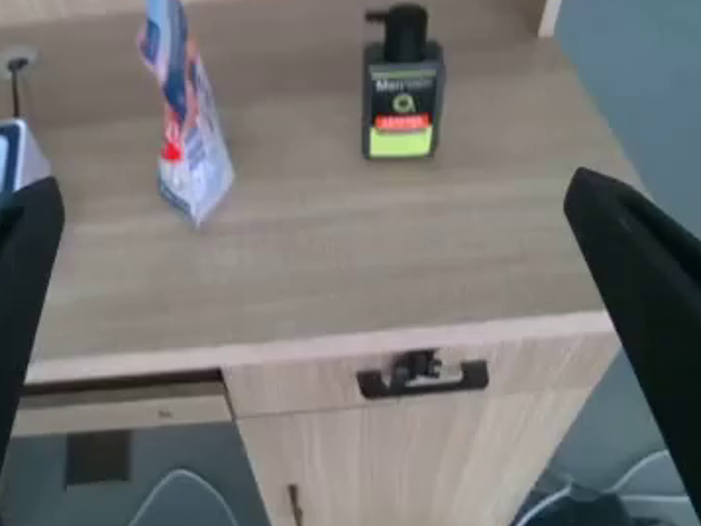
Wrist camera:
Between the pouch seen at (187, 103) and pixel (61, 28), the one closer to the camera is the pouch seen at (187, 103).
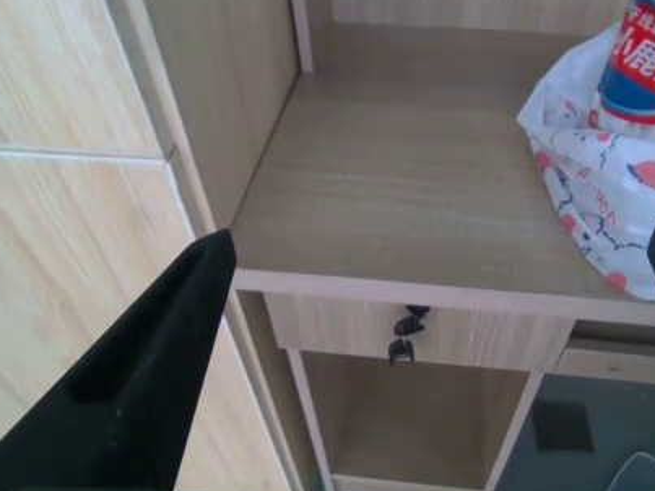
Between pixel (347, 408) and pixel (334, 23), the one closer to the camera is pixel (334, 23).
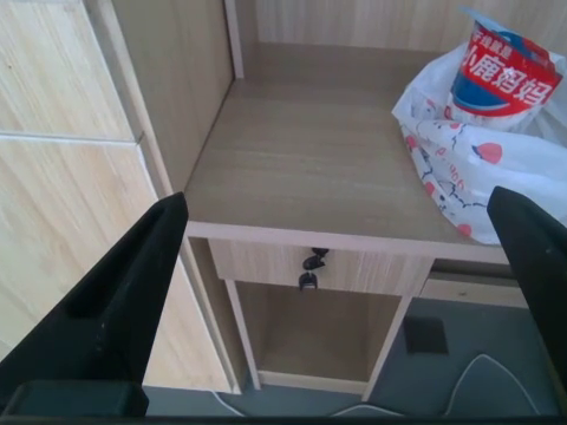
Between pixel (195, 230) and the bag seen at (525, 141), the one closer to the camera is the bag seen at (525, 141).
